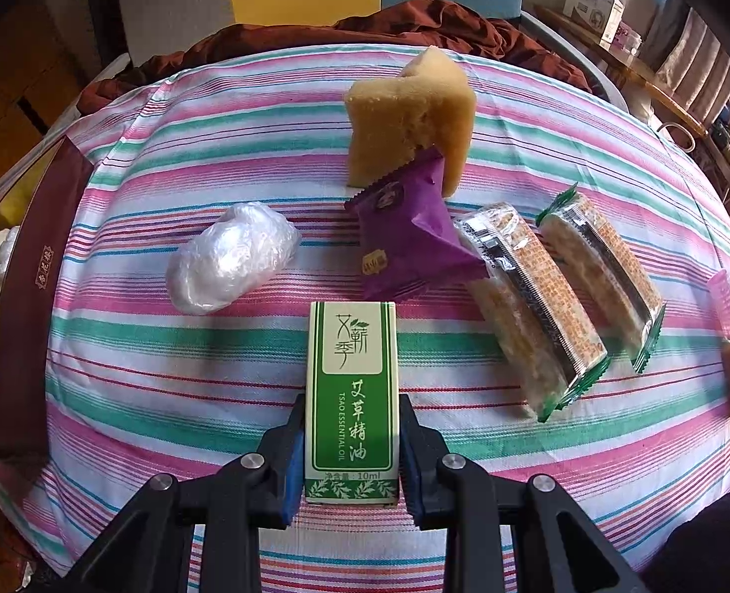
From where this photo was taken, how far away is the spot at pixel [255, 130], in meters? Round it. 0.19 meters.
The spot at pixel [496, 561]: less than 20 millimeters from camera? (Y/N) N.
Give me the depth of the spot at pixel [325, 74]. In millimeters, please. I'd estimate 223 millimeters.
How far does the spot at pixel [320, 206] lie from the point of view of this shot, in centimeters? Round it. 16 centimeters.
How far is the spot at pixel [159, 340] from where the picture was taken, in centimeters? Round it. 13 centimeters.
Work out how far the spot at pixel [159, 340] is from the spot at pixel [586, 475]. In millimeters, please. They're about 226 millimeters apart.
